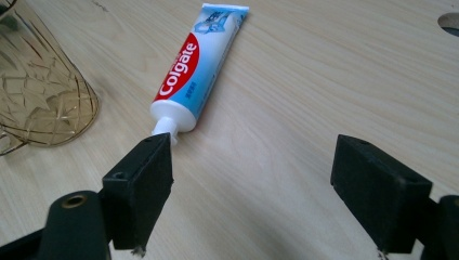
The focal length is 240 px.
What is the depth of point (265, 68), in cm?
23.9
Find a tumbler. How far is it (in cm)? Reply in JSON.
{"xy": [37, 92], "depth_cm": 17.2}
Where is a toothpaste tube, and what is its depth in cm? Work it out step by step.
Location: (196, 70)
Edge pixels: (175, 59), (216, 79)
Size in the image = √((216 - 175)² + (79 - 59)²) = 46 px
True size ≈ 4.0 cm
Depth = focal length × true size / size in the image = 240 × 4.0 / 46 = 20.9 cm
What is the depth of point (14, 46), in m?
0.149
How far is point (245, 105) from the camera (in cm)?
21.4
